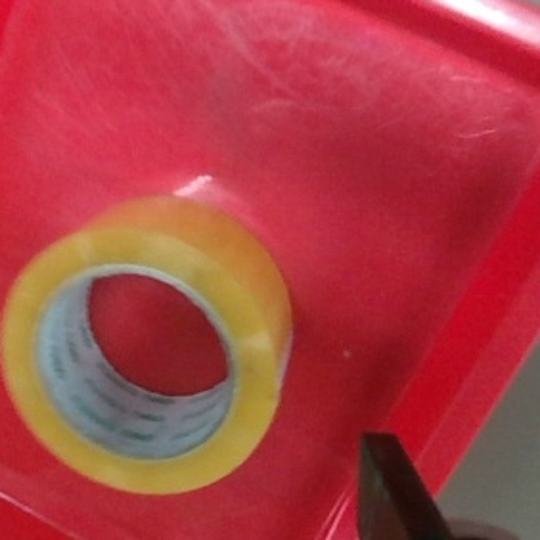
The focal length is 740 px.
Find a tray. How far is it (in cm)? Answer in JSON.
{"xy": [345, 100], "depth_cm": 29.1}
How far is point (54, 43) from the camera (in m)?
0.32
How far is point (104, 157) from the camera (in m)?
0.32
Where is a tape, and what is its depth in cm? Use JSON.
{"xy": [242, 278], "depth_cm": 26.9}
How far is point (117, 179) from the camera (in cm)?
32.2
